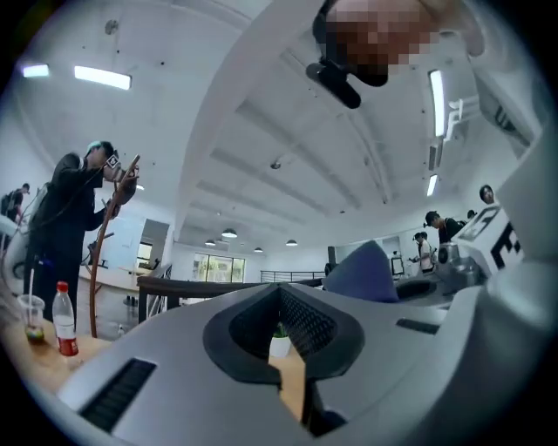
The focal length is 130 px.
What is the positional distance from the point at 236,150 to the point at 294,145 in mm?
1375

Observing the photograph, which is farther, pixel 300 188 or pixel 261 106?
pixel 300 188

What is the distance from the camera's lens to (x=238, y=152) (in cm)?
295.9

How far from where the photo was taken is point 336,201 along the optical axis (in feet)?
15.91

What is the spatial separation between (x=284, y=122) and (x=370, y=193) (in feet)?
12.42

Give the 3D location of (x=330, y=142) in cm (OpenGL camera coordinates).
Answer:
(115.3, 173.5, -252.8)

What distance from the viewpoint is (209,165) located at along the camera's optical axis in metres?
3.25

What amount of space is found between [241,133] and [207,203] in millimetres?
3145

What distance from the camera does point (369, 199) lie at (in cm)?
449.8

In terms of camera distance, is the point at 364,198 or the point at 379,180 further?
the point at 364,198

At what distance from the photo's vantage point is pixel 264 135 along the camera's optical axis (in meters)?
2.52

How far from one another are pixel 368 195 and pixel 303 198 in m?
2.41

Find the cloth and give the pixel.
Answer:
(362, 274)

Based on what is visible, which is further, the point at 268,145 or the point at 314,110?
the point at 268,145

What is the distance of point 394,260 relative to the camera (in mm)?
2871

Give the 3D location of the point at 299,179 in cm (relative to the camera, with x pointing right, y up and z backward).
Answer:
(63.4, 126.9, -381.5)

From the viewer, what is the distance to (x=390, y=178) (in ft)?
10.24

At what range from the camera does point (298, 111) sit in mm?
2004
